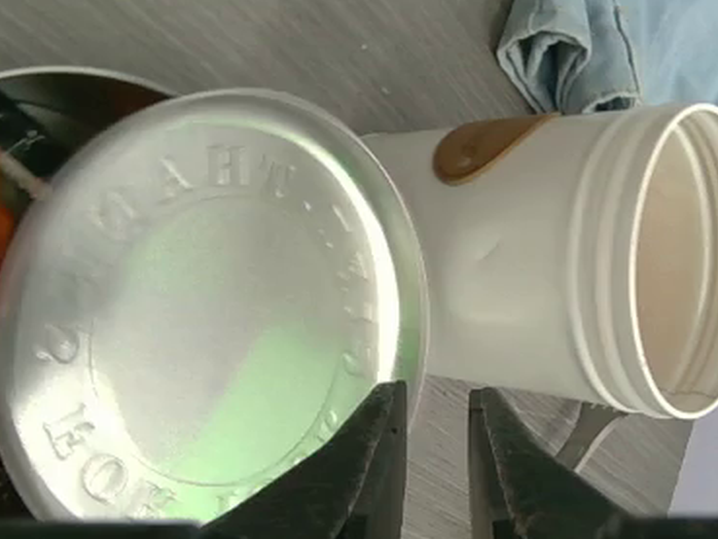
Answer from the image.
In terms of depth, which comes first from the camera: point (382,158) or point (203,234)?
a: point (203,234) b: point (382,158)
a

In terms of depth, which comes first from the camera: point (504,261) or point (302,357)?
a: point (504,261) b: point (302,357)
b

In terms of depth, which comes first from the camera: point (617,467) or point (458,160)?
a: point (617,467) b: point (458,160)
b

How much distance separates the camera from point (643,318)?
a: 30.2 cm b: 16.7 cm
a

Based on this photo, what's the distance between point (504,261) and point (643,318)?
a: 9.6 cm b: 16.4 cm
a

